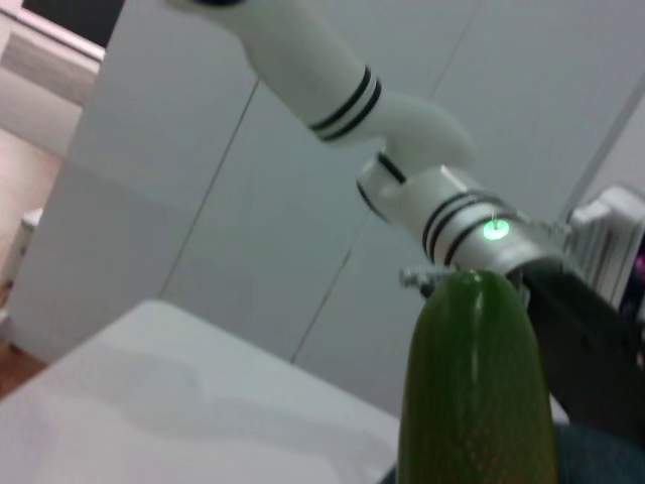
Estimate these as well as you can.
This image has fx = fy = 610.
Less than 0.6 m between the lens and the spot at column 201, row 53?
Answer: no
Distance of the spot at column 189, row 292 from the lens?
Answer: 1.40 m
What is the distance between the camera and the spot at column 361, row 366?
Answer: 1.34 m
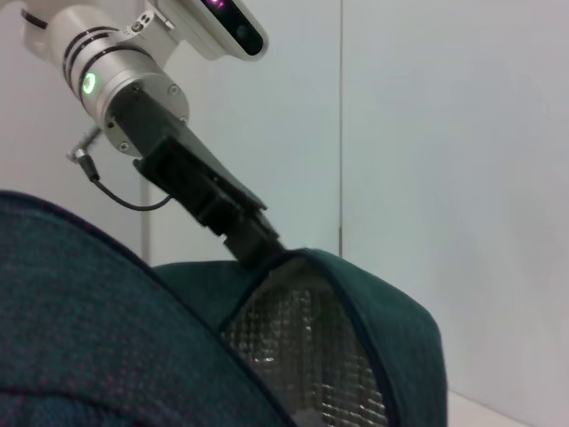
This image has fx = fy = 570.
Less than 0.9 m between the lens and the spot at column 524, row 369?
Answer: yes
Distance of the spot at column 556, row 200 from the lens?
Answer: 0.45 m
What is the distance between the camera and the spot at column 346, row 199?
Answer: 0.65 m
